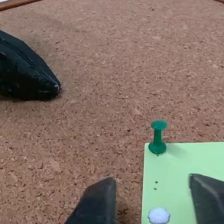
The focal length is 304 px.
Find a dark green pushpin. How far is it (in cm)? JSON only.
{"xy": [158, 135], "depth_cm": 12.4}
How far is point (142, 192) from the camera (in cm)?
11.5
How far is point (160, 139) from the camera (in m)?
0.125
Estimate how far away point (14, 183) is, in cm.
12.2
